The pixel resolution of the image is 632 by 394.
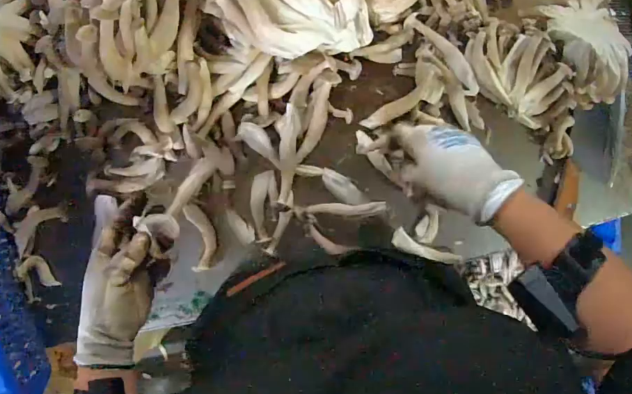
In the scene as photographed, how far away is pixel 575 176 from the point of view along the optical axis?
1.691ft

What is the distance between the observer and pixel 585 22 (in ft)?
1.353

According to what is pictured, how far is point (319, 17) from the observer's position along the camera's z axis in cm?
39.1

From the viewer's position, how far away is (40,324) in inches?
20.52

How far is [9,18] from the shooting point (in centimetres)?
40.7

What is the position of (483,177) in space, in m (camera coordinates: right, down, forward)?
(0.153, -0.019, 0.368)

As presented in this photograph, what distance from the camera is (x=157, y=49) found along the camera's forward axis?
40.8 cm

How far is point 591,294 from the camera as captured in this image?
0.982 ft

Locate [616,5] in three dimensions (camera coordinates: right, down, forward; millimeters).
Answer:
(592, -378, 616)

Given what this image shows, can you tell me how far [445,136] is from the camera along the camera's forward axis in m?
0.402

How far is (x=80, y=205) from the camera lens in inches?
20.08
